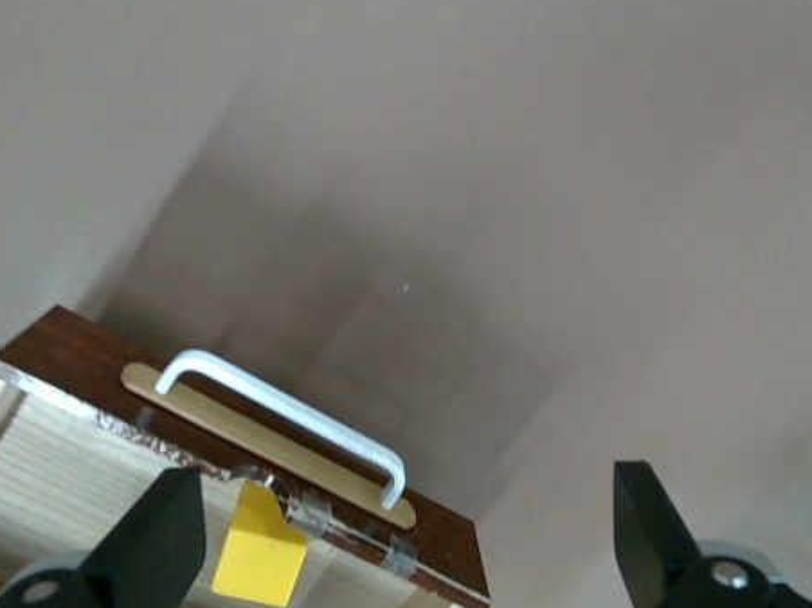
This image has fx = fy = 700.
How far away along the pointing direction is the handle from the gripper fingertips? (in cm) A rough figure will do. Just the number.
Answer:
24
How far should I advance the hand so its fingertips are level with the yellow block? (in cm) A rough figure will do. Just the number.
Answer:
24
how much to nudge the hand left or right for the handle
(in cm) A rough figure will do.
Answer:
left by 13
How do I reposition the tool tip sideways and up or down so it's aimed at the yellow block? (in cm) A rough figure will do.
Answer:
left by 10 / down by 17
